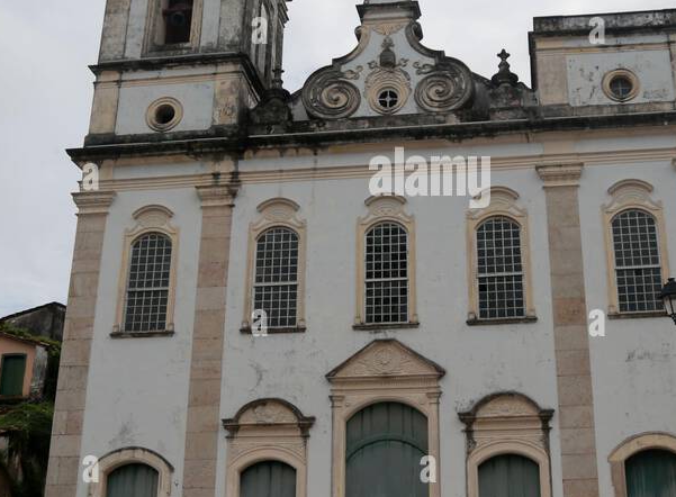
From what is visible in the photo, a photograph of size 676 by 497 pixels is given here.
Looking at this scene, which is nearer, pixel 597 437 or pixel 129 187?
pixel 597 437

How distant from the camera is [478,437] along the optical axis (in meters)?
18.7

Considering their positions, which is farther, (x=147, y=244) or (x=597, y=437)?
(x=147, y=244)

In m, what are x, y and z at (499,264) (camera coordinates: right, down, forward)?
(3.43, 0.34, 20.09)

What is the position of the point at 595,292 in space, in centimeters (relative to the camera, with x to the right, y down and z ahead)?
(529, 91, 1932)

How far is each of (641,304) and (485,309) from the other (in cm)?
320

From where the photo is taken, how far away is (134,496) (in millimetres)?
19861

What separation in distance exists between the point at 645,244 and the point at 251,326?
8.47 metres

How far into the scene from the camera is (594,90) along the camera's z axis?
21.0 m

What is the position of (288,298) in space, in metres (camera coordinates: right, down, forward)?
(-1.04, 1.07, 20.80)

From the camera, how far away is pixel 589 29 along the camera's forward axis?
69.6 ft

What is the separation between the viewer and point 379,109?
72.1 ft

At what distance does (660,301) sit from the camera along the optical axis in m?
18.9

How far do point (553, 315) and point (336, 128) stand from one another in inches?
255

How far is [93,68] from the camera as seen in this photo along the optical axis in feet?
77.1

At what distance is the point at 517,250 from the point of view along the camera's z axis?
20136mm

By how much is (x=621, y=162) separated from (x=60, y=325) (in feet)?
61.8

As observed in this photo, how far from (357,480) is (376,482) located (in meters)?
0.38

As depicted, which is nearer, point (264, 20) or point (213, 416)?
point (213, 416)

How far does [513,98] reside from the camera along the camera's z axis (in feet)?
69.9

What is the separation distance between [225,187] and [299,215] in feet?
5.95
